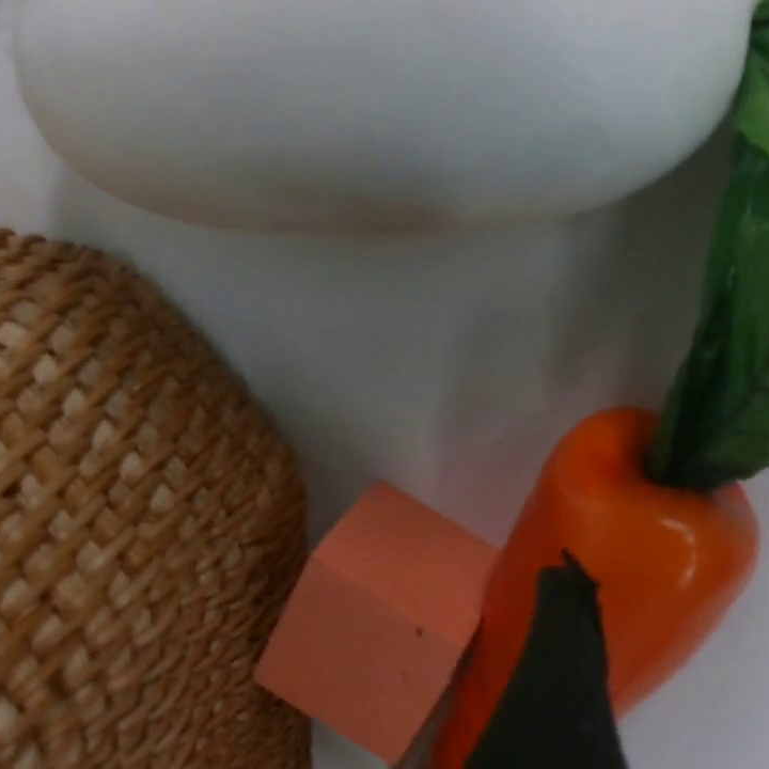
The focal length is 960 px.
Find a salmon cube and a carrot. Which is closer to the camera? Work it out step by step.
Salmon cube: at (372, 620), depth ≈ 17.3 cm
Carrot: at (632, 556), depth ≈ 15.2 cm
Depths: 15.2 < 17.3
Answer: carrot
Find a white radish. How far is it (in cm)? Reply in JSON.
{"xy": [378, 108], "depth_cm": 14.1}
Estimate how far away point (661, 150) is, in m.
0.141
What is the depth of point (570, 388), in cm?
19.2
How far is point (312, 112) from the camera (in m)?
0.144
